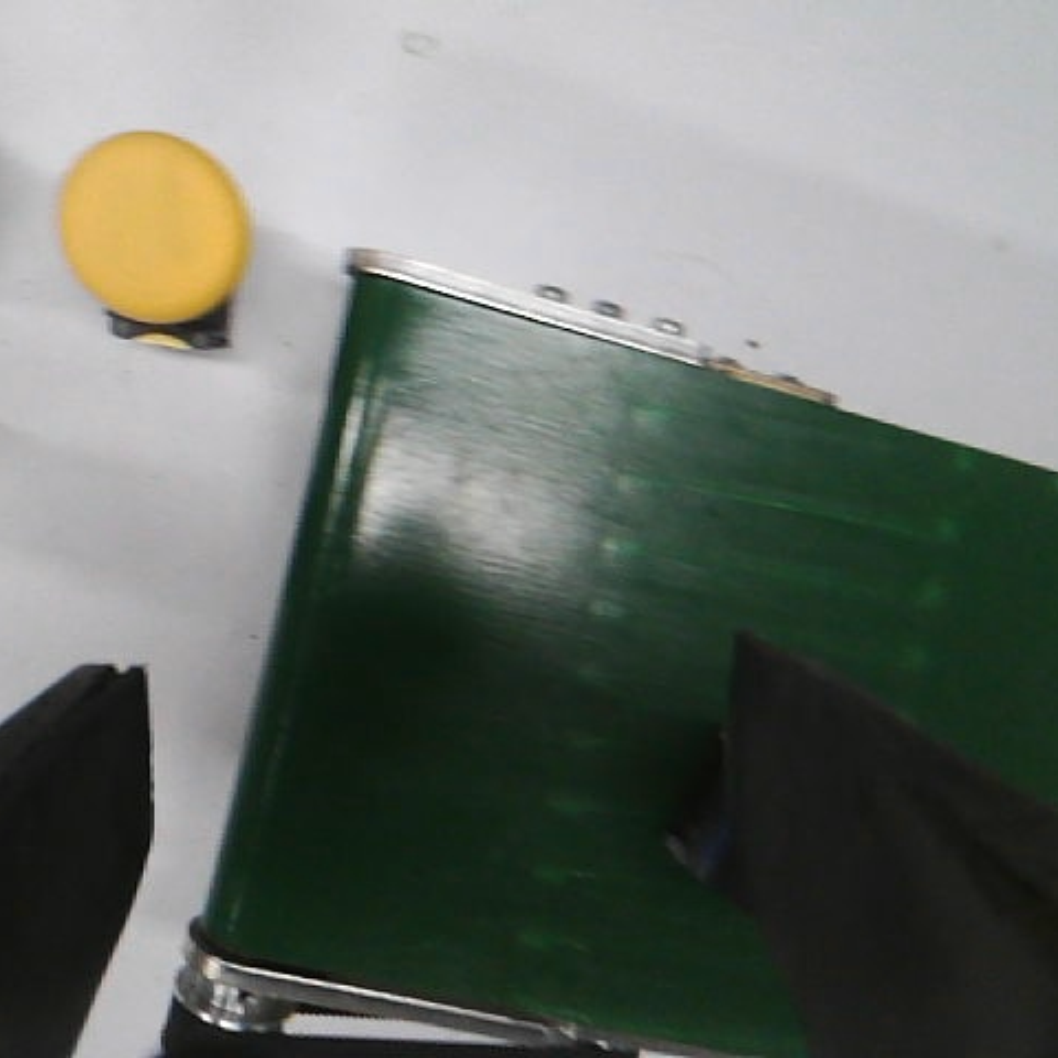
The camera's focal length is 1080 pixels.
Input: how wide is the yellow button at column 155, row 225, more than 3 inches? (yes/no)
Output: no
